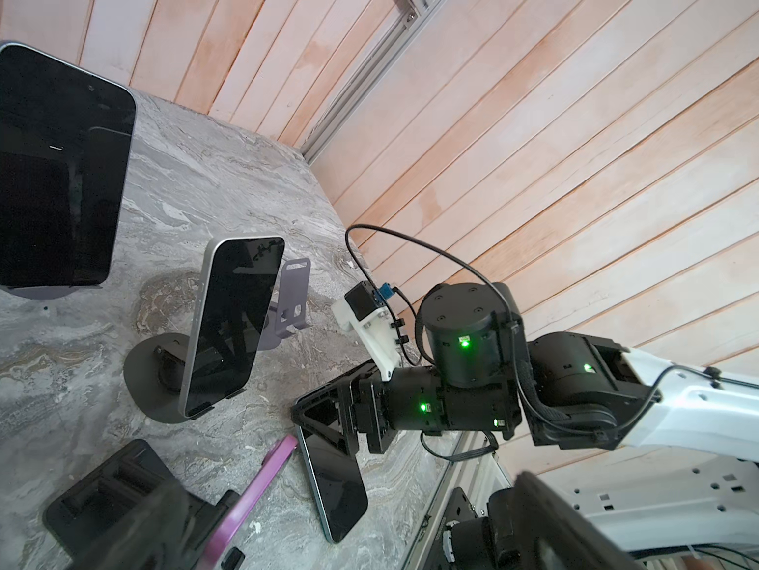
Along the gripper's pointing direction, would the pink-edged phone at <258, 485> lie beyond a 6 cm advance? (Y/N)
N
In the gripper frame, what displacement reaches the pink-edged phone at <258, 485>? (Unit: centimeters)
4 left, 6 down, 4 forward
